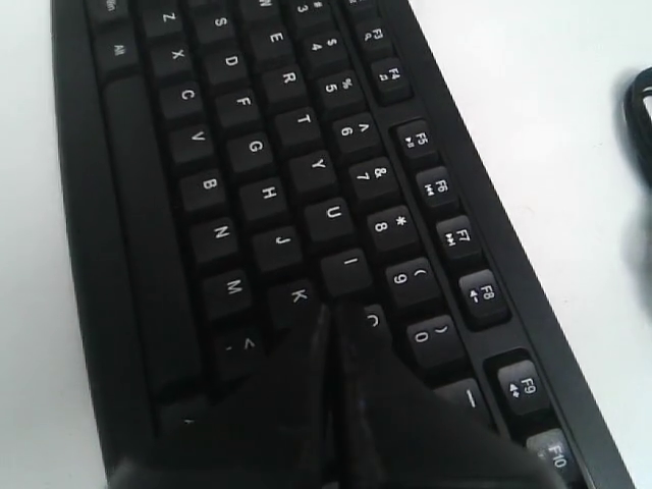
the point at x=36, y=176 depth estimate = 19.4 cm
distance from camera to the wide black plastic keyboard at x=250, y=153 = 17.8 cm
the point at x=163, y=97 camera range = 18.7 cm
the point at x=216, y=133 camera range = 18.3 cm
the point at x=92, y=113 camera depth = 19.0 cm
